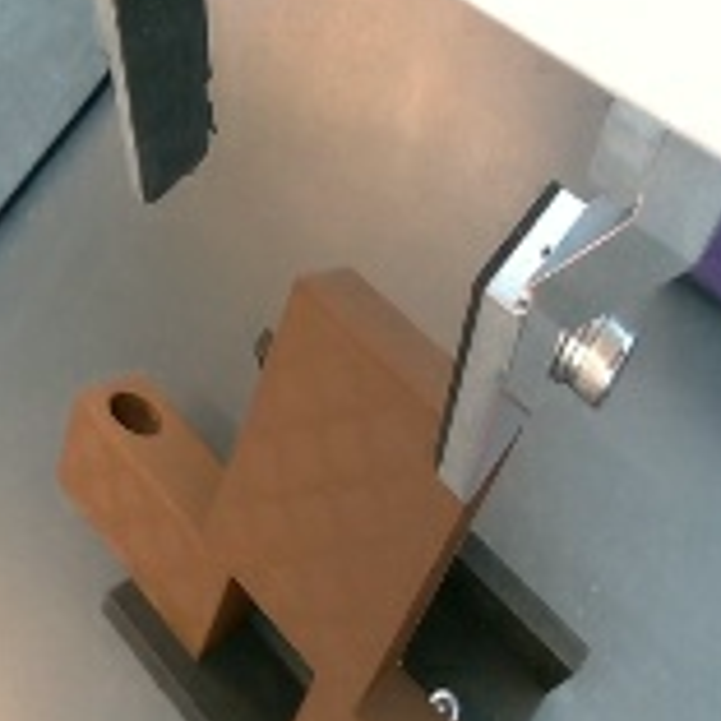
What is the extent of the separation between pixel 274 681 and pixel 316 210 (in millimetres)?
145

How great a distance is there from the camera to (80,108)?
328mm

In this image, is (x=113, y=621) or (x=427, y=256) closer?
(x=113, y=621)

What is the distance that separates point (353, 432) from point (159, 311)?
0.14 m

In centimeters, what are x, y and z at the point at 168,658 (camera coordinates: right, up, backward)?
(-6.0, -7.0, -21.6)

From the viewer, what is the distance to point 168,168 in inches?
6.27

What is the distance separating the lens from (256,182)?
1.018 ft

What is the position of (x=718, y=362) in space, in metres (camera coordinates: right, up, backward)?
(0.126, -0.001, -0.274)

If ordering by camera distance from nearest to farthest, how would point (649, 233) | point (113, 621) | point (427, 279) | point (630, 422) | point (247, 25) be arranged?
point (649, 233)
point (113, 621)
point (630, 422)
point (427, 279)
point (247, 25)

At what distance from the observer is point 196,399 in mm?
281

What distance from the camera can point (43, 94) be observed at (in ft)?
1.02

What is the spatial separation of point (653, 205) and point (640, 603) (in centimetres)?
17.8

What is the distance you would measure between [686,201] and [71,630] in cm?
23.5

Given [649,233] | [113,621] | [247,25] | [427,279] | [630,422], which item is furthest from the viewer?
[247,25]

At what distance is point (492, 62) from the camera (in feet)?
1.05

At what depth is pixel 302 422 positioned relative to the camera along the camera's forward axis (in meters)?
0.19

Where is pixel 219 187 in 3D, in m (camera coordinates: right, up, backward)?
(-0.061, 0.056, -0.311)

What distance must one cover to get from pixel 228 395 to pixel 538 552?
123mm

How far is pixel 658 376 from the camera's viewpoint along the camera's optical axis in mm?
274

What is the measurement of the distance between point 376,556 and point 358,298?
0.05 metres

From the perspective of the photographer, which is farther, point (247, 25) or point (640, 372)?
point (247, 25)

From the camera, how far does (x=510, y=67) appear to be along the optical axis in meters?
0.32

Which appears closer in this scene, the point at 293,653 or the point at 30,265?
the point at 293,653
